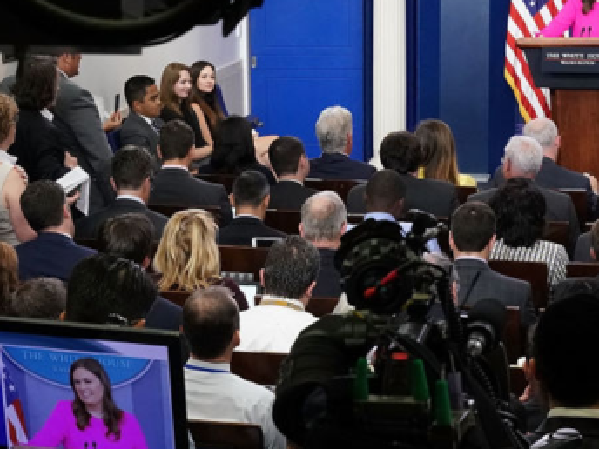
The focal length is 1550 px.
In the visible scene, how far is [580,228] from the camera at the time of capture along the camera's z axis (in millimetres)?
7871

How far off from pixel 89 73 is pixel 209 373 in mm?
8157

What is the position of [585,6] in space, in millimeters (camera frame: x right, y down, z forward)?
(2051, -1566, 11363)

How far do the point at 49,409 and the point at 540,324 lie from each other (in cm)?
134

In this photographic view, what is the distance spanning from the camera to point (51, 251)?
18.4 ft

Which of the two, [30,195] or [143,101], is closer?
[30,195]

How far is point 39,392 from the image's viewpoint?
250 cm

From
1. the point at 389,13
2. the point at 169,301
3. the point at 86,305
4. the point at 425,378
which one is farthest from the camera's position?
the point at 389,13

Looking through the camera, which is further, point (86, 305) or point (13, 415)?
point (86, 305)

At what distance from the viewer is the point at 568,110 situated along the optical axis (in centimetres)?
1061

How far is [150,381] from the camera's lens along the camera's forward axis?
244 cm

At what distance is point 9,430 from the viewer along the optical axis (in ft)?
8.35

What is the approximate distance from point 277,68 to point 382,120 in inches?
45.7

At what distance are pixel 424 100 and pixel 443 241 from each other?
10827 mm

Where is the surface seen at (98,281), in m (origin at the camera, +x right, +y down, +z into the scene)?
(-0.49, 0.14, 3.73)

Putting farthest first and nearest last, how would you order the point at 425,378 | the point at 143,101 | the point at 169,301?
1. the point at 143,101
2. the point at 169,301
3. the point at 425,378

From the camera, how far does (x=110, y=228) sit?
5.42 metres

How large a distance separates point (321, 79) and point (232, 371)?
9.24 meters

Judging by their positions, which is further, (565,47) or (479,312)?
(565,47)

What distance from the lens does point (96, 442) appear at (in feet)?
8.21

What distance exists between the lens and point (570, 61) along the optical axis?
10.5 meters

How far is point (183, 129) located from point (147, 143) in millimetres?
1807

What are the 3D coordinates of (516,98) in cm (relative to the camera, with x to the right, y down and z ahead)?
(181, -106, 1322)
